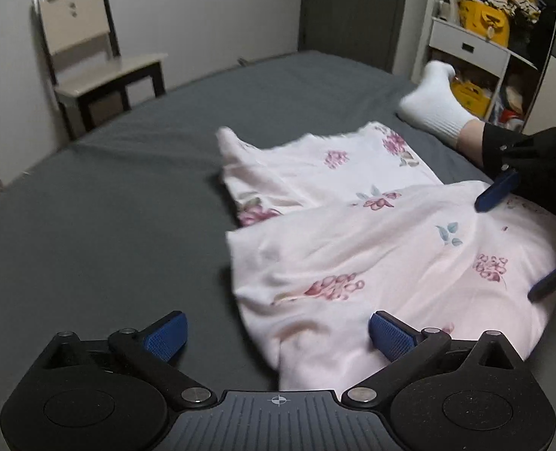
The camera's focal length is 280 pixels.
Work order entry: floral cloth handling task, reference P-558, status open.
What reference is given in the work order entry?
P-558
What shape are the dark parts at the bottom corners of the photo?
They are rounded, with circular outlines on their faces.
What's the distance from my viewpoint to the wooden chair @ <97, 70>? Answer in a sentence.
The wooden chair @ <97, 70> appears at a camera distance of 82.4 centimetres.
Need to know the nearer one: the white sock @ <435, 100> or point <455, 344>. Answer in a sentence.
Of the two, the white sock @ <435, 100> and point <455, 344>, the one nearest the camera is point <455, 344>.
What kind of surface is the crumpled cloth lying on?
It is lying on a flat, plain dark grey surface.
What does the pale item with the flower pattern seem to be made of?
It seems to be made of soft fabric.
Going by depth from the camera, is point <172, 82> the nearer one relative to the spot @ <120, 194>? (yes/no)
No
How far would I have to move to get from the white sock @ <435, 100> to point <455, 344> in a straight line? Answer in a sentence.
The direct distance between the white sock @ <435, 100> and point <455, 344> works out to 39.5 centimetres.
